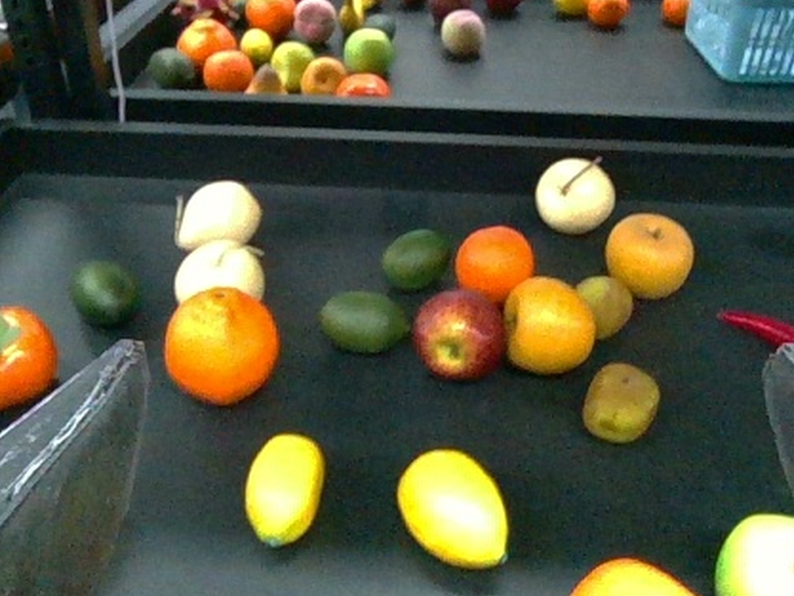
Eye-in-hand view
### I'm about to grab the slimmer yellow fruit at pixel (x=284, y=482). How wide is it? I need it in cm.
5.4 cm

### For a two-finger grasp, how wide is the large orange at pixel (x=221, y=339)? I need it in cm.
9.5 cm

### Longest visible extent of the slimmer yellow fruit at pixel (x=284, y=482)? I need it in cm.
7.9 cm

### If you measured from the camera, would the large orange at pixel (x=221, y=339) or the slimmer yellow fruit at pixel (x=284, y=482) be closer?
the slimmer yellow fruit

